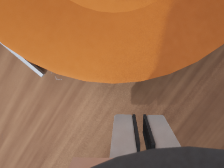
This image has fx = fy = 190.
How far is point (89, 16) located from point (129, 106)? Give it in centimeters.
Around 6 cm.
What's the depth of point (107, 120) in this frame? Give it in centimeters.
Around 13 cm.
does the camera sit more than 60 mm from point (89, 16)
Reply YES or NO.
YES.
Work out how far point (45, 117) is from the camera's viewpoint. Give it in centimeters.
Around 13 cm.
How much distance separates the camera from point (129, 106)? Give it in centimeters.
Around 13 cm.
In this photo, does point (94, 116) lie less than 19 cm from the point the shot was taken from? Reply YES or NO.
YES.
